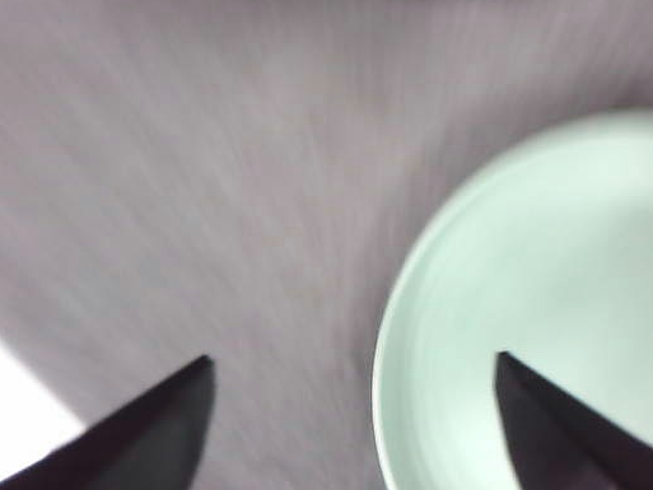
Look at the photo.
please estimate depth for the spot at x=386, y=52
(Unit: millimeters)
about 246 mm

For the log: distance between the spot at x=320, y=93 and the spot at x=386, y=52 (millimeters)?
about 33 mm

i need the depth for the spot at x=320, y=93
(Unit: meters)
about 0.248 m

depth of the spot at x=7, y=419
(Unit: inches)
about 10.0 in

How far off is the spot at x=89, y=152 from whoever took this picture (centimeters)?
about 25.4 cm

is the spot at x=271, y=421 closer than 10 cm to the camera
no

